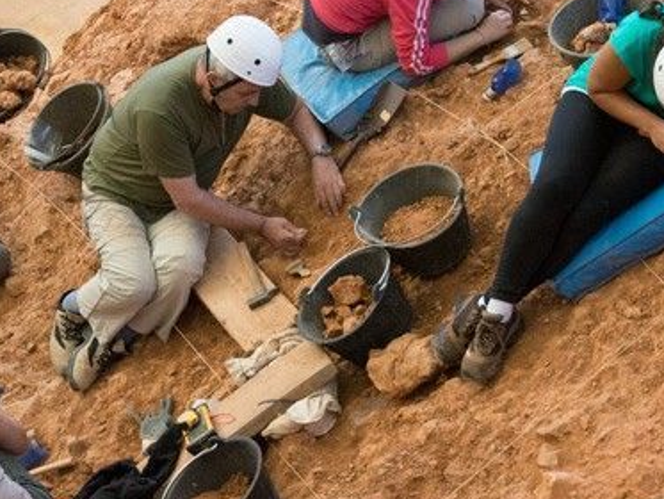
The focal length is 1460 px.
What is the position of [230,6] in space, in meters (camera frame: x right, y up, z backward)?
(-0.51, 1.22, -7.27)

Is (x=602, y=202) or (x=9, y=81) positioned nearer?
(x=602, y=202)

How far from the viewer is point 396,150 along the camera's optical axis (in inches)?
246

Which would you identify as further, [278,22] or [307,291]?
[278,22]

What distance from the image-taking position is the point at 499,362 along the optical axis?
17.3 ft

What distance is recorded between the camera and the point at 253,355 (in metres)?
5.91

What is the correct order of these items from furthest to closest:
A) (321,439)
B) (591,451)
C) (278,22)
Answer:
(278,22) → (321,439) → (591,451)

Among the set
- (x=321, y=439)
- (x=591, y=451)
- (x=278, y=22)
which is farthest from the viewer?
(x=278, y=22)

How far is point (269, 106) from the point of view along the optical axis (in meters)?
6.09

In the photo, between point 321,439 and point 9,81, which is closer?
point 321,439

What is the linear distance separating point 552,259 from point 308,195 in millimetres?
1475

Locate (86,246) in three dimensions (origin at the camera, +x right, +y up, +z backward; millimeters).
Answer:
(-1153, 11, -6800)

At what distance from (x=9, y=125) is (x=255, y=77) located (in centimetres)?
242

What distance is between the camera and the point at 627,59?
4.90 metres

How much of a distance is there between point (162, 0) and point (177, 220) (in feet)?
5.87

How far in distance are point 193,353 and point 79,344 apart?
52cm

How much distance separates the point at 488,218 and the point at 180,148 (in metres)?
1.27

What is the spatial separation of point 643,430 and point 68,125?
360 centimetres

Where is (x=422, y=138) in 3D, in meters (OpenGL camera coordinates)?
(0.39, 0.47, -6.22)

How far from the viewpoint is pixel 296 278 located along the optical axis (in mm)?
6190

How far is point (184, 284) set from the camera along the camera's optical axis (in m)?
6.13

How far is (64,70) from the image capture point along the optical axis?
7.88 meters

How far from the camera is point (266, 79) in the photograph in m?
5.73
